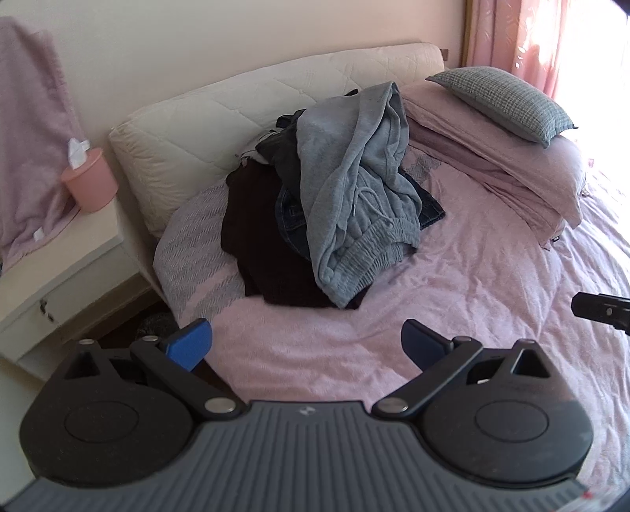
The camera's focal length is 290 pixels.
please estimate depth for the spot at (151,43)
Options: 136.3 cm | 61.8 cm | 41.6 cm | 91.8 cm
61.8 cm
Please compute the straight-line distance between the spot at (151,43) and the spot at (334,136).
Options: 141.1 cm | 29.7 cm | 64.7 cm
64.7 cm
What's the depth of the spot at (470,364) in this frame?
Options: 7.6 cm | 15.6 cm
7.6 cm
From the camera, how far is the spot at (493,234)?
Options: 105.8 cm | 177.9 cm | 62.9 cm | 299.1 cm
62.9 cm
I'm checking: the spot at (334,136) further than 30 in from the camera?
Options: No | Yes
No
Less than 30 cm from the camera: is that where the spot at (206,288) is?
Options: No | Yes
No
